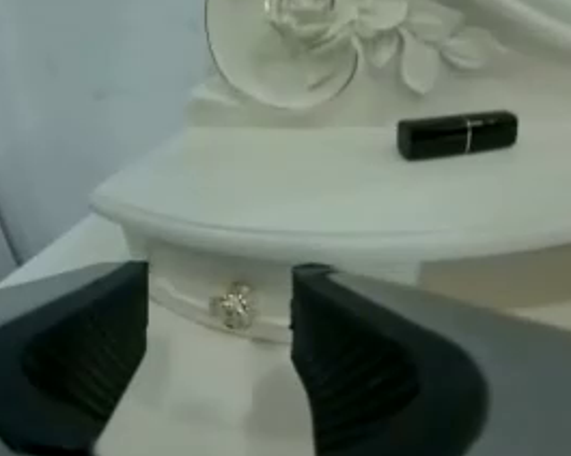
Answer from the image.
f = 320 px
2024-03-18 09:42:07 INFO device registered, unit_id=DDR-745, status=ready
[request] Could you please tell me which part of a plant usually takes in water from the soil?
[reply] The roots.
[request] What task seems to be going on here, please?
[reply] The gripper seems to be lining up with a drawer knob, perhaps to open or close the drawer.
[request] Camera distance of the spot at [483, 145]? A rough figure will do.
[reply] The depth at the spot at [483, 145] is 18 cm.
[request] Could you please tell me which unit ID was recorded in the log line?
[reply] The recorded unit ID is DDR-745.
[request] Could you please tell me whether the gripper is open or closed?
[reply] It is open.
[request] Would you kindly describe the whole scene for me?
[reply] A gripper with two dark, ribbed fingers faces a white piece of furniture with a curved top and a small drawer that has a shiny, ornate knob. A small black tube-like object with a silvery band lies on top, in front of a carved flower and leaves. A plain pale wall is visible behind it.
